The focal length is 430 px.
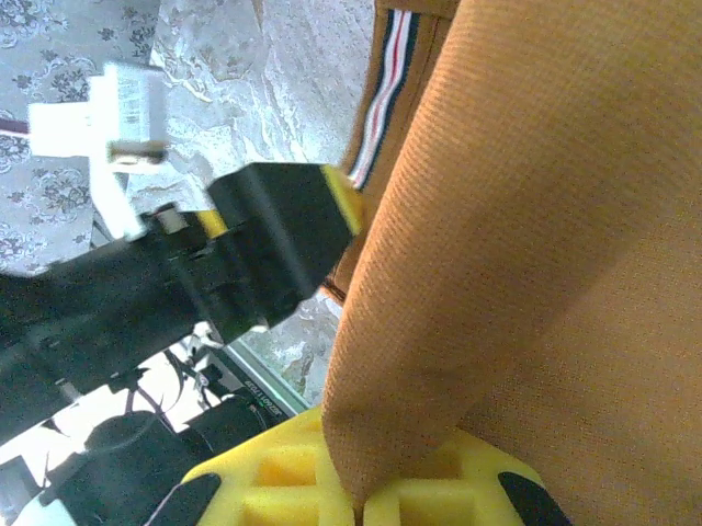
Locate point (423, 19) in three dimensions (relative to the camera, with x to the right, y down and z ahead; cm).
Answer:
(3.3, -11.2, 19.4)

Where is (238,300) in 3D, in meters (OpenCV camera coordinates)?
(-0.048, 0.016, 0.180)

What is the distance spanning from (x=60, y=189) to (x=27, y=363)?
0.371 metres

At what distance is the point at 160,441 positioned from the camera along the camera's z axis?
29.2 cm

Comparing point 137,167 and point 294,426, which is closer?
point 294,426

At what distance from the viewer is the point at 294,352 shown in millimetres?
348

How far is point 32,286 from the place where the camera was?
16.3cm

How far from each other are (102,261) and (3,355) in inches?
1.85

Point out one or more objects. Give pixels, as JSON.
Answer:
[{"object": "orange cloth", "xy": [547, 219]}]

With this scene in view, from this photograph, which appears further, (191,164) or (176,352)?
(176,352)

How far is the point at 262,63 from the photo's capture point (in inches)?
12.52

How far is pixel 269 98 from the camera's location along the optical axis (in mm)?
319

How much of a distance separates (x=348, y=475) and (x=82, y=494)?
281mm

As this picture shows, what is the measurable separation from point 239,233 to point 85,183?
1.299ft

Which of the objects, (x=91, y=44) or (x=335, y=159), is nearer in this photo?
(x=335, y=159)

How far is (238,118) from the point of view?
34.0cm

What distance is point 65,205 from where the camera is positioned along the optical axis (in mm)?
466

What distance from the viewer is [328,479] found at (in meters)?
0.062
